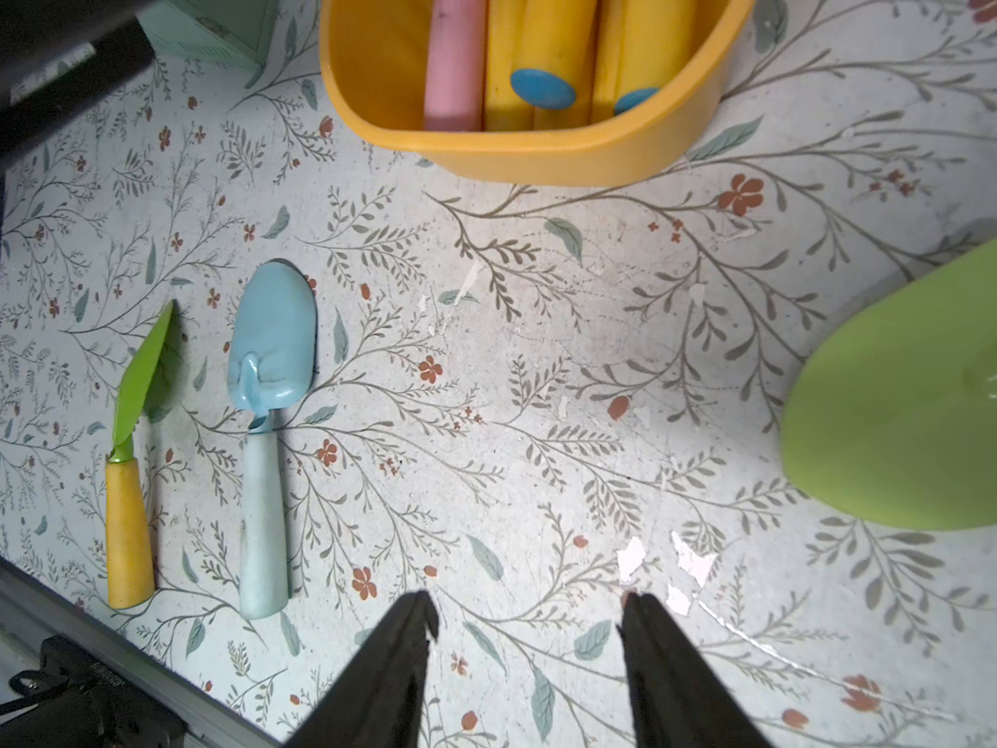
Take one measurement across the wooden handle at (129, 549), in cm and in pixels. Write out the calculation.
True size ≈ 9.9 cm
Edge pixels: (126, 461), (132, 606)
Size in pixels = √((132 − 126)² + (606 − 461)²) = 145 px
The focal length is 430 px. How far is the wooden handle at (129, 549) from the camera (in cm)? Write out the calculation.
Depth = focal length × true size / size in pixels = 430 × 9.9 / 145 = 29.4 cm
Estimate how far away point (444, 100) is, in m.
0.18
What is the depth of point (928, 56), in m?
0.15
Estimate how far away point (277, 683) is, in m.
0.28
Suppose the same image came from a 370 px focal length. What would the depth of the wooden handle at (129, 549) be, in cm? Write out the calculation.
Depth = focal length × true size / size in pixels = 370 × 9.9 / 145 = 25.3 cm
